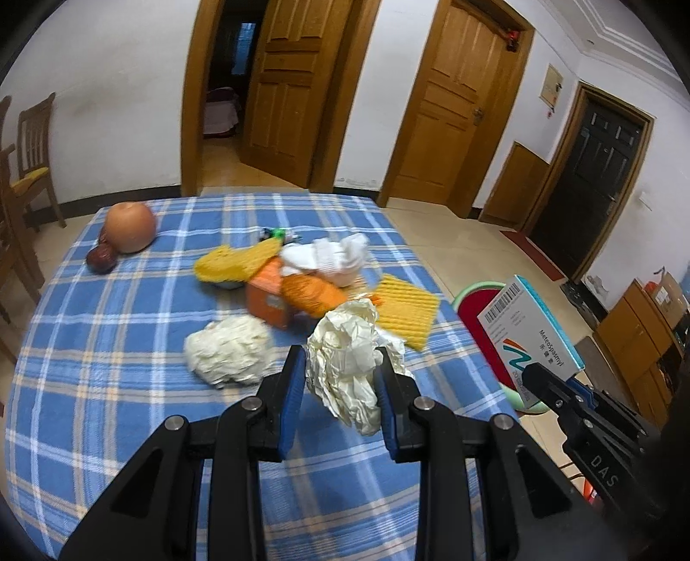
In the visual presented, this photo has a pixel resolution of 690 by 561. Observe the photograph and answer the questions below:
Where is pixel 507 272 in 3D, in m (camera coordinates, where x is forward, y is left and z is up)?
(1.677, -1.213, 0.096)

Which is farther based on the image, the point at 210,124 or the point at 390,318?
the point at 210,124

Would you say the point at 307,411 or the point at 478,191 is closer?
the point at 307,411

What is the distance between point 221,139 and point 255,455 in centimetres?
345.3

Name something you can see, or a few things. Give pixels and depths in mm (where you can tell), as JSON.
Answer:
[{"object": "apple", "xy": [129, 226], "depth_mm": 242}, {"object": "dark fruit", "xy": [100, 259]}, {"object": "crumpled cream paper wad", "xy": [345, 362], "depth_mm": 105}, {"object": "blue plaid table", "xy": [108, 367]}]

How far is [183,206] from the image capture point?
1.212 feet

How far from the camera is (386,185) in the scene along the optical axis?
179.5 cm

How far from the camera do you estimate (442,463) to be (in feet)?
0.160

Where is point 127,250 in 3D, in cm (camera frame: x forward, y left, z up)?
(25.6, 27.6, 4.6)

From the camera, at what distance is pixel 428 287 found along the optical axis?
1.129ft

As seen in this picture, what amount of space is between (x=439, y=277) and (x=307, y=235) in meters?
1.187

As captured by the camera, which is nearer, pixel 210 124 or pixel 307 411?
pixel 307 411

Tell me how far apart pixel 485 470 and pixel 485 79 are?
100.31 inches

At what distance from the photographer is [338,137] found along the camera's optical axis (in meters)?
1.433

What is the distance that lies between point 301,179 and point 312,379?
1.944m

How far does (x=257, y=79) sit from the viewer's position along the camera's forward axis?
61.80 inches

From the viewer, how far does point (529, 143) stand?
5.825ft

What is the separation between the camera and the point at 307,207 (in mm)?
436
